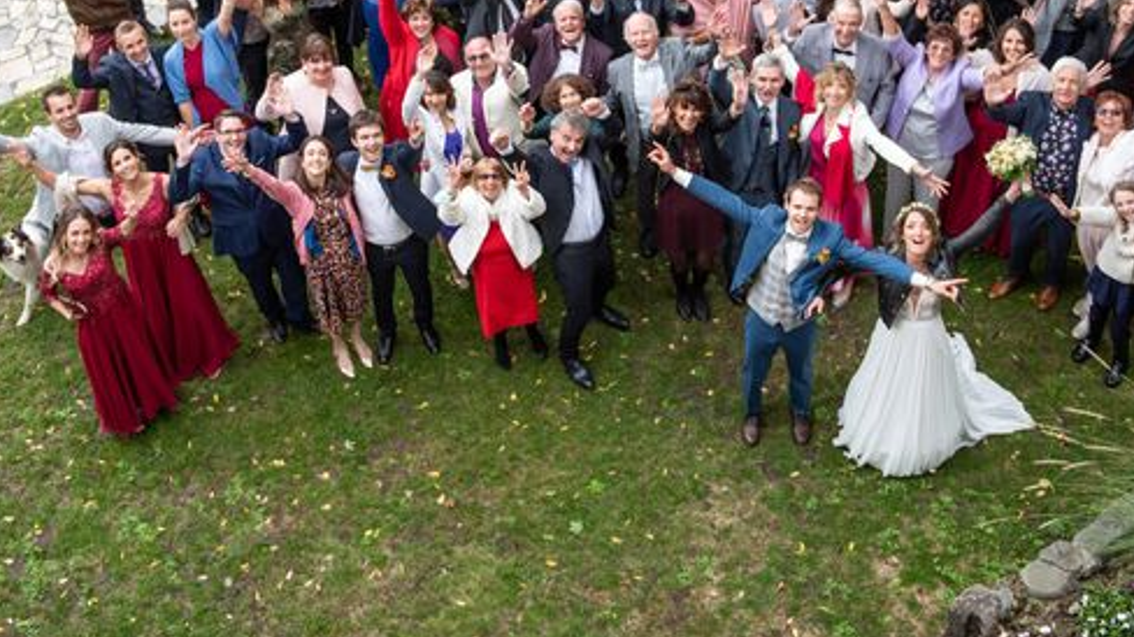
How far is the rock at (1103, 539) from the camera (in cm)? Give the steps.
Opposite edges: (1122, 513), (1086, 555)
Real size ≈ 28.9 cm
Apparent size = sqrt((1122 - 1086)^2 + (555 - 513)^2) = 55 px
Focal length ≈ 1340 px
Distance from the camera = focal length * real size / apparent size = 1340 * 28.9 / 55 = 704.1 cm
